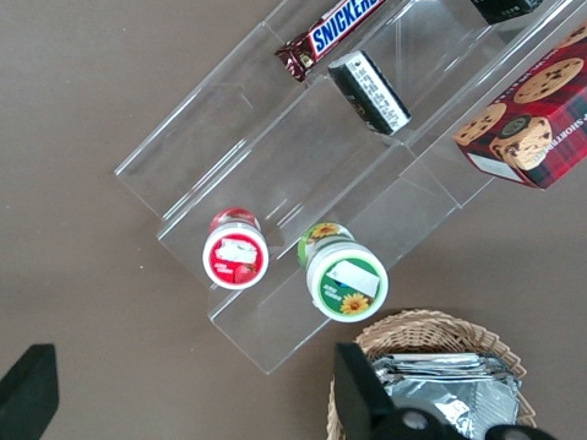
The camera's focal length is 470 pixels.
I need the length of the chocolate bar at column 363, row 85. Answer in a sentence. The length of the chocolate bar at column 363, row 85 is about 7.7 centimetres.
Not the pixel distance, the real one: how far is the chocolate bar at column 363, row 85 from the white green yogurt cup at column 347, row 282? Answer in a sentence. The chocolate bar at column 363, row 85 and the white green yogurt cup at column 347, row 282 are 16.7 centimetres apart.
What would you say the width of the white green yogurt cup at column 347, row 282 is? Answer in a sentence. The real-world width of the white green yogurt cup at column 347, row 282 is close to 5.2 centimetres.
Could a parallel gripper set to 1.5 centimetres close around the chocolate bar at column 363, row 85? No.
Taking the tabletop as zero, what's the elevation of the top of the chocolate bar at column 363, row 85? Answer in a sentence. Measured up from the tabletop, the highest point of the chocolate bar at column 363, row 85 is at 14.4 centimetres.
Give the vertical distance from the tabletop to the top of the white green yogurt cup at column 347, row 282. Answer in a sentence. The top of the white green yogurt cup at column 347, row 282 is 23.3 centimetres above the tabletop.
